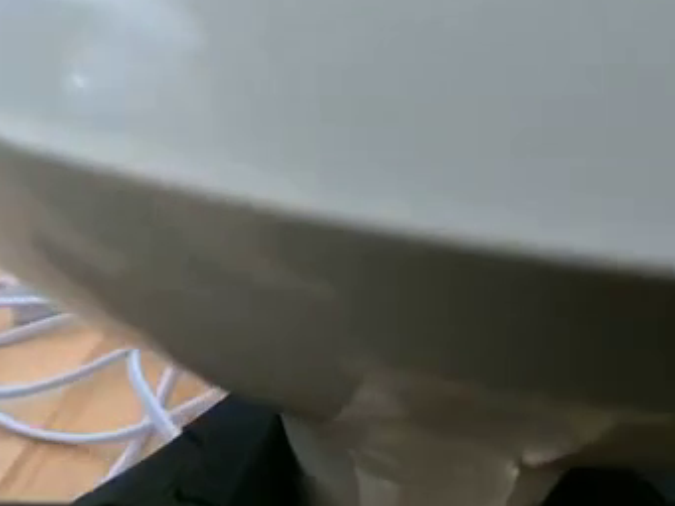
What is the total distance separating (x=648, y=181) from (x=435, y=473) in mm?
40

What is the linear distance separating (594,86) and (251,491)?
47 millimetres

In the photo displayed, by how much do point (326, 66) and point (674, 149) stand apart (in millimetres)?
25

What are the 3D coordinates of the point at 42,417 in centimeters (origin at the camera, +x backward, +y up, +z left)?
(-22.0, -5.6, 10.1)

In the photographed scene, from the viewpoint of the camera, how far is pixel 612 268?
4.0 centimetres

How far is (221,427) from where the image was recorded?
0.241ft

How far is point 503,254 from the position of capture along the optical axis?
0.041 m

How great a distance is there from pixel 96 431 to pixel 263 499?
167 mm

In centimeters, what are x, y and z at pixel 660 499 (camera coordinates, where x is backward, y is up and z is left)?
(-6.0, -2.4, -3.1)

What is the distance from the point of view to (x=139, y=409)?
22.4 cm

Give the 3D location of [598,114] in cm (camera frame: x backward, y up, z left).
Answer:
(-4.4, 1.0, -1.8)

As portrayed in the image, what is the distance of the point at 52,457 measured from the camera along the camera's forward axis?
0.204 meters

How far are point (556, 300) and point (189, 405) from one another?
0.201 metres

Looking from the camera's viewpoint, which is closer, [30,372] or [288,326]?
[288,326]

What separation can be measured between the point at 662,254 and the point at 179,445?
52mm

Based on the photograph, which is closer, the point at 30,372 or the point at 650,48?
the point at 650,48

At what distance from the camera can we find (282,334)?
0.161 ft

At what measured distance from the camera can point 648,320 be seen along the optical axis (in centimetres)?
4.2

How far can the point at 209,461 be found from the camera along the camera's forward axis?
0.065 metres

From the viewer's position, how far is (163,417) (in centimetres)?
21.7

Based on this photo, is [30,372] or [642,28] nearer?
[642,28]
